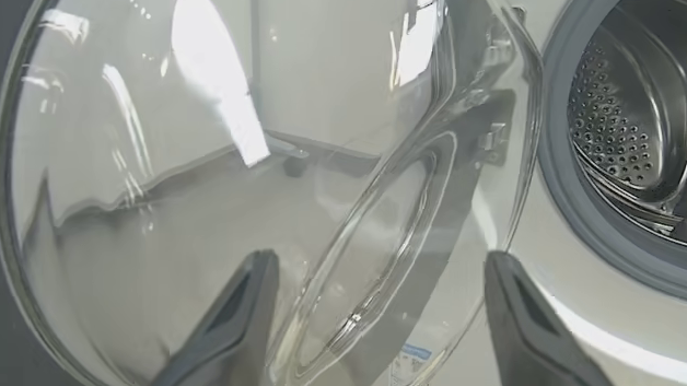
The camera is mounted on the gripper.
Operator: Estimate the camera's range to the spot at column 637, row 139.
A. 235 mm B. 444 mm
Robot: B
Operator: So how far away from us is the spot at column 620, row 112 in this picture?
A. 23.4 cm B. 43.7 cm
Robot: B
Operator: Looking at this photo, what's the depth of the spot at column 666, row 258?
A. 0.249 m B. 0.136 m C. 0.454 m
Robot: C
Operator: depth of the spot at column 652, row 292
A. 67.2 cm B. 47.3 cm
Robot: B
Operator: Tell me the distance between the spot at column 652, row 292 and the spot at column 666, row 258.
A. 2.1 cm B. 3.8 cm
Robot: B
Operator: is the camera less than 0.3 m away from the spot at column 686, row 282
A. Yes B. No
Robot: B
